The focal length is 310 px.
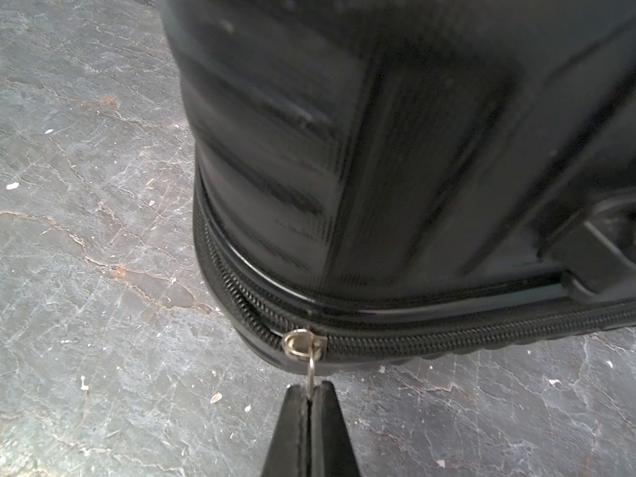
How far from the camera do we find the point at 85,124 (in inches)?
11.11

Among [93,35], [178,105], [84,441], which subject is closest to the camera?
[84,441]

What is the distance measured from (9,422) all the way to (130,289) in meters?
0.084

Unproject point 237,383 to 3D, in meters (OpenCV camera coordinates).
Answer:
(-0.049, 0.082, 0.188)

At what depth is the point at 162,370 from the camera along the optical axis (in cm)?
18.6

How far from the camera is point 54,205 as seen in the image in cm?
23.5

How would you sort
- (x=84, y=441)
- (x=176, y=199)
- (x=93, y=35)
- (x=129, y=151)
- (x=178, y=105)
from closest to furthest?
(x=84, y=441), (x=176, y=199), (x=129, y=151), (x=178, y=105), (x=93, y=35)

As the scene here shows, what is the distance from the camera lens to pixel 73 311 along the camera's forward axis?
19.8 centimetres

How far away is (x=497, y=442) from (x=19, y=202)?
365 millimetres

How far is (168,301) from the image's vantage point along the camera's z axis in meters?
0.208

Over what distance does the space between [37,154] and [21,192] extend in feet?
0.130

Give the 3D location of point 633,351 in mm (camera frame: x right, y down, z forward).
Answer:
(224, 75, 228)

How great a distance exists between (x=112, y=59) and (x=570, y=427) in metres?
0.501

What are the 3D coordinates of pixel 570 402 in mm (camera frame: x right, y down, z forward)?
(161, 98, 205)

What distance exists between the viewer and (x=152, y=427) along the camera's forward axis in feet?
0.563

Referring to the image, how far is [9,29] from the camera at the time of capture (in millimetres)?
344

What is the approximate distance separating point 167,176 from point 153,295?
0.103 m

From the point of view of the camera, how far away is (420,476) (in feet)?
0.572

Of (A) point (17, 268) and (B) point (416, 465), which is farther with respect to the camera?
(A) point (17, 268)

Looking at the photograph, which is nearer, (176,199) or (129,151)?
(176,199)

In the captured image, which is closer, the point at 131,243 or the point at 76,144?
the point at 131,243

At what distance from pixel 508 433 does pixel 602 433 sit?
62 millimetres

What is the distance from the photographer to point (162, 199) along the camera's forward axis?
24.9 cm
